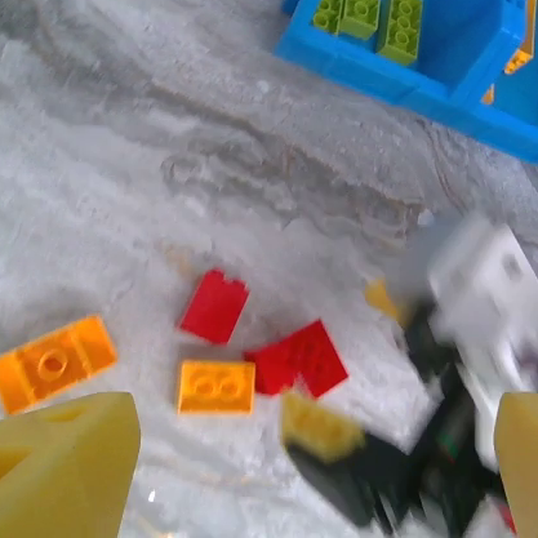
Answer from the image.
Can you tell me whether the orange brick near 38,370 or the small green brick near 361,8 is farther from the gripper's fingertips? the small green brick
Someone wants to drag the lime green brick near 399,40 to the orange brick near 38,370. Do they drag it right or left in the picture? left
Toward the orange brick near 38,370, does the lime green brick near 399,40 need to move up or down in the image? down
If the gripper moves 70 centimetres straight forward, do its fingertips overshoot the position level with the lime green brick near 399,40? yep
